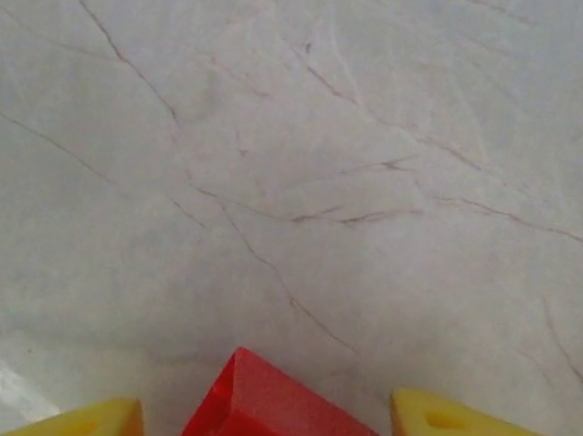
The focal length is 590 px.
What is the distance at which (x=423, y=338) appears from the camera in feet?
0.339

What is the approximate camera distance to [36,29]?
0.334ft

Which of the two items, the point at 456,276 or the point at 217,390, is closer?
the point at 217,390

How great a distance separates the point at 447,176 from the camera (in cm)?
10.3

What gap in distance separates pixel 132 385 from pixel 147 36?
0.204 feet

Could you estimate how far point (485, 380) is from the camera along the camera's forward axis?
0.340 feet

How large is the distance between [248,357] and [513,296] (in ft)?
0.152

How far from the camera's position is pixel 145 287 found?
103 mm

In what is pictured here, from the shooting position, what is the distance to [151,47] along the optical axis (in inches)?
4.02

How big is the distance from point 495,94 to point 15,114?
85mm

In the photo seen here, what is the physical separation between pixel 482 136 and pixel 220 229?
4.8cm

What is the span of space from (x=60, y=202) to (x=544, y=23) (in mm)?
90

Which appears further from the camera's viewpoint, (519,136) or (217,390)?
(519,136)

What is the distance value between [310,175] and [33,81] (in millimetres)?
52

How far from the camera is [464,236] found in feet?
0.338

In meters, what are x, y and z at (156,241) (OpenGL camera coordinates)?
(-0.024, -0.004, -0.102)

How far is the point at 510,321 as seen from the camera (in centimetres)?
10.3

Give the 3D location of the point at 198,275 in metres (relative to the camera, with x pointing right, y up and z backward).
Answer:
(-0.016, -0.010, -0.103)

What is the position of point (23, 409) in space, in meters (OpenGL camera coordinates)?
(-0.048, -0.035, -0.102)

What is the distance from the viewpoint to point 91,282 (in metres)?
0.102

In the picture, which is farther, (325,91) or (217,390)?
(325,91)
